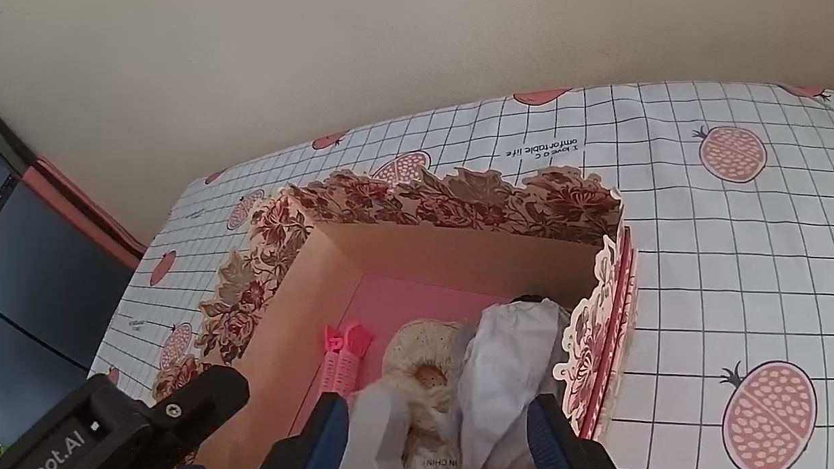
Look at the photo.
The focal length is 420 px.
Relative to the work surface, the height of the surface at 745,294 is 0.0 cm.
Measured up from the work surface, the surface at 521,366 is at 8.7 cm.
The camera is 24.3 cm above the work surface.
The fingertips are 12.5 cm off the work surface.
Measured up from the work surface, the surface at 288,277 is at 7.0 cm.
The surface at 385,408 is 5.5 cm above the work surface.
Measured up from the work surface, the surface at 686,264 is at 0.0 cm.
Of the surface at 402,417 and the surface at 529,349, the surface at 402,417 is lower.
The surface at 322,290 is 3.6 cm above the work surface.
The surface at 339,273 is 2.8 cm above the work surface.
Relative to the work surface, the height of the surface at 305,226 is 8.0 cm.
